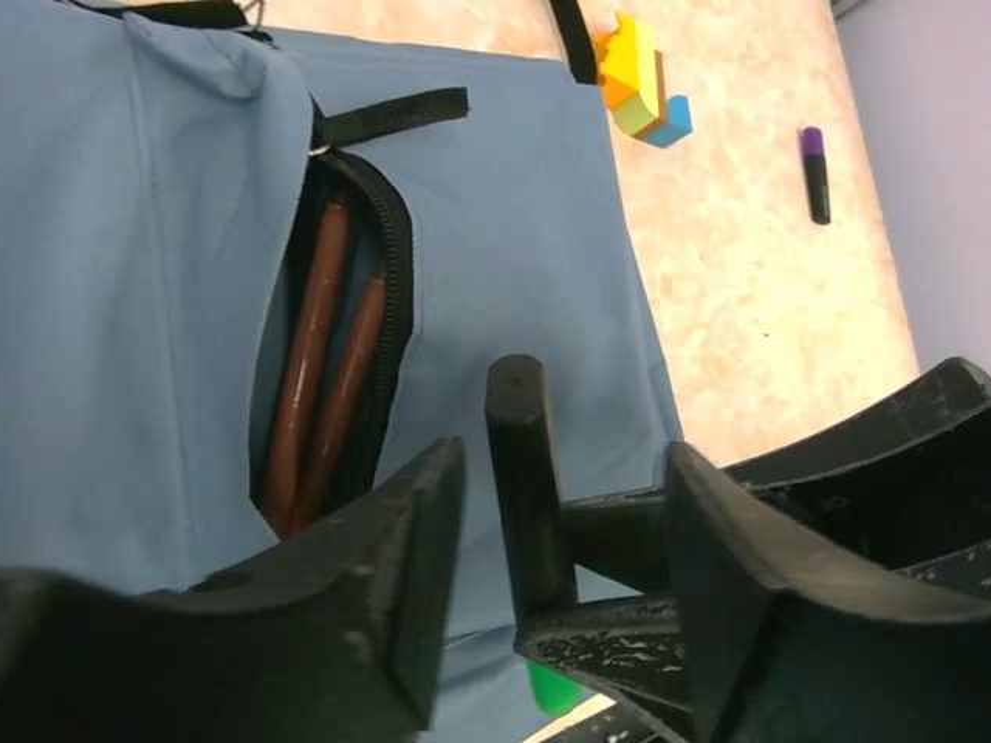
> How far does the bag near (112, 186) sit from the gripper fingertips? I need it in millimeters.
158 mm
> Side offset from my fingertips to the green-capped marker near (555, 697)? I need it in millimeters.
left by 1 mm
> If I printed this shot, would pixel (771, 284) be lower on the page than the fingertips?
no
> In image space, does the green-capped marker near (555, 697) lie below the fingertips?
yes
